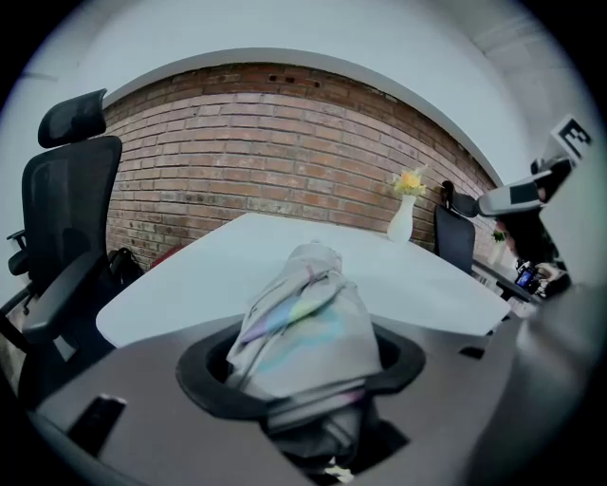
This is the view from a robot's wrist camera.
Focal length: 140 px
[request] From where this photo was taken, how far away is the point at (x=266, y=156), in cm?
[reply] 54.1 centimeters.
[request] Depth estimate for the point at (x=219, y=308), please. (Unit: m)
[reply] 0.127 meters.
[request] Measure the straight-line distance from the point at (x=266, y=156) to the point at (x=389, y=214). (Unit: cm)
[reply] 64.8 centimeters.
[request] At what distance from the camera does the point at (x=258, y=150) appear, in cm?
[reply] 53.0 centimeters.
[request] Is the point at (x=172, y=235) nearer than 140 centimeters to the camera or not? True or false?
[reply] True.
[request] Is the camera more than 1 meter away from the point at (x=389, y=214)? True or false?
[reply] False.
